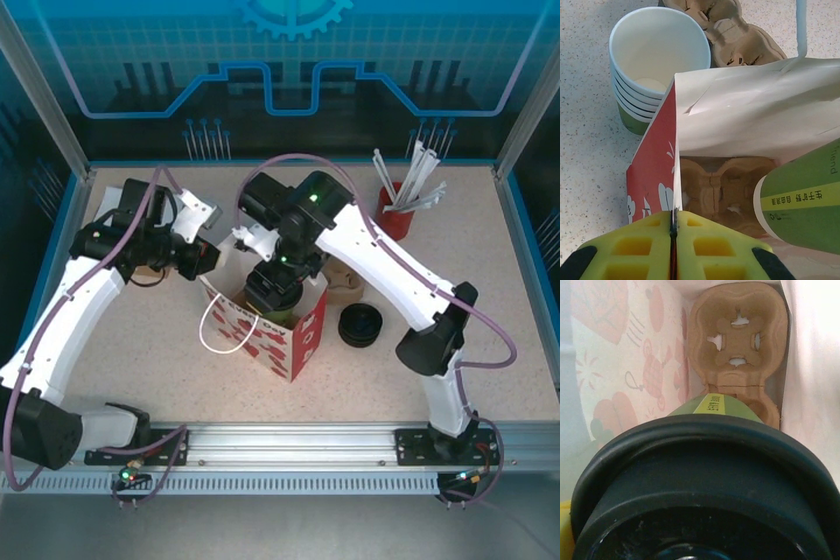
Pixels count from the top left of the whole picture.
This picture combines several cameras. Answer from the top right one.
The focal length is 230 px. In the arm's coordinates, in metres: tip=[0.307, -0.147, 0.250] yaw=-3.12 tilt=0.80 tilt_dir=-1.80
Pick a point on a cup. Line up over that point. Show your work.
Cup: pixel (811, 204)
Going straight down, the gripper lands at: (632, 213)
Error right in the image ≈ 0.089 m
Error up in the image ≈ 0.008 m
Image right, in the arm's axes = (cos(yaw), sin(yaw)) = (cos(-3.12), sin(-3.12)) = (-1.000, -0.022)
Image up, in the arm's axes = (-sin(yaw), cos(yaw)) = (0.022, -1.000)
Move = error right × image right + error up × image up = 0.089 × (-1.000, -0.022) + 0.008 × (0.022, -1.000) = (-0.089, -0.010) m
Target = tip + move = (0.307, -0.147) + (-0.089, -0.010) = (0.218, -0.157) m
Distance to move = √((-0.089)² + (-0.010)²) = 0.090 m
Lined up before the move (within 0.02 m)? 0.090 ≥ 0.02, so no
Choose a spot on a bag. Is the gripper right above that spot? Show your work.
Bag: pixel (758, 111)
Going straight down, the gripper lands at: (632, 213)
Error right in the image ≈ 0.079 m
Error up in the image ≈ 0.078 m
Image right, in the arm's axes = (cos(yaw), sin(yaw)) = (cos(-3.12), sin(-3.12)) = (-1.000, -0.022)
Image up, in the arm's axes = (-sin(yaw), cos(yaw)) = (0.022, -1.000)
Move = error right × image right + error up × image up = 0.079 × (-1.000, -0.022) + 0.078 × (0.022, -1.000) = (-0.077, -0.080) m
Target = tip + move = (0.307, -0.147) + (-0.077, -0.080) = (0.230, -0.227) m
Distance to move = √((-0.077)² + (-0.080)²) = 0.111 m
Lined up (within 0.02 m)? 0.111 ≥ 0.02, so no
